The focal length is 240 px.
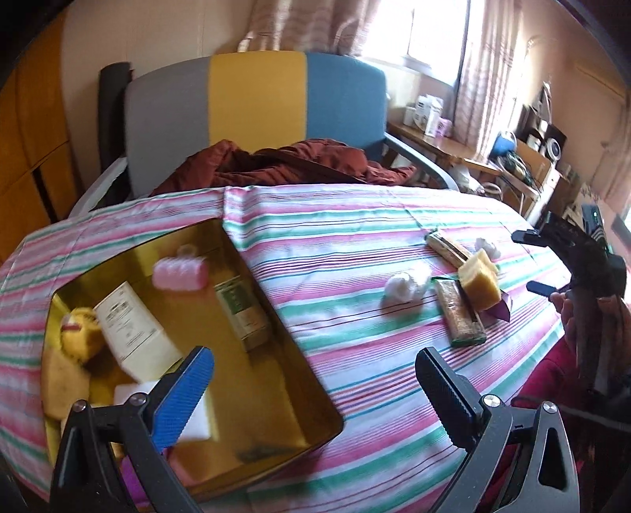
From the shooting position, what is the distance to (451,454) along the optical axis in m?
0.161

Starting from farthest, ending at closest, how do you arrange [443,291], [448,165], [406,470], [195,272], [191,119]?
[448,165], [191,119], [443,291], [195,272], [406,470]

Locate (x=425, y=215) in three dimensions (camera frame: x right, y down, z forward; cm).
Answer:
(23.6, -12.9, 46.4)

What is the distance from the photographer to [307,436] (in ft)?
0.587

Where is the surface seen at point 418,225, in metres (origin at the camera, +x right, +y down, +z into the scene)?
(0.201, -0.098, 0.432)

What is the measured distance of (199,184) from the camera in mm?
501

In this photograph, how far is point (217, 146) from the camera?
52.6cm

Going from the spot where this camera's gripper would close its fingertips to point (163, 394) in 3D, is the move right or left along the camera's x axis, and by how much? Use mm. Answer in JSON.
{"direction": "left", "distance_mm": 54}

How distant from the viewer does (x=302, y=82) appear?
728mm

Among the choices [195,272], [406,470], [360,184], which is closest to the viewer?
[406,470]

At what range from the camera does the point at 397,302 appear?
0.967 ft

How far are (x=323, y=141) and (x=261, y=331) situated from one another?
594mm

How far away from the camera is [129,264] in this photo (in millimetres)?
249

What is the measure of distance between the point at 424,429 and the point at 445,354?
0.096 metres

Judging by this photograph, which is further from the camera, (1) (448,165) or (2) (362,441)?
(1) (448,165)

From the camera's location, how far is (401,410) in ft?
0.645

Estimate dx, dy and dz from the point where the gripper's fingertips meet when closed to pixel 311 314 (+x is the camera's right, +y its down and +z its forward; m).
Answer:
(-0.002, 0.007, 0.136)

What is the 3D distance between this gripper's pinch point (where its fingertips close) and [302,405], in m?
0.107

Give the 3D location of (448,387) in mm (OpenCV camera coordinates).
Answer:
(51, 42, 75)

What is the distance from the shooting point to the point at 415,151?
843 mm

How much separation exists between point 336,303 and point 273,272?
0.089m

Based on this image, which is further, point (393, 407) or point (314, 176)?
point (314, 176)

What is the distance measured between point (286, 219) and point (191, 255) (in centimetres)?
16.8

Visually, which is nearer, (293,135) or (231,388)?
(231,388)

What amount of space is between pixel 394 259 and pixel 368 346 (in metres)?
0.162

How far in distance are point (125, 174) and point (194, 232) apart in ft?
2.828

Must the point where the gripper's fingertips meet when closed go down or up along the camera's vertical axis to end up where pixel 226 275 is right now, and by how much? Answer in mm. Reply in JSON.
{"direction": "up", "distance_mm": 35}
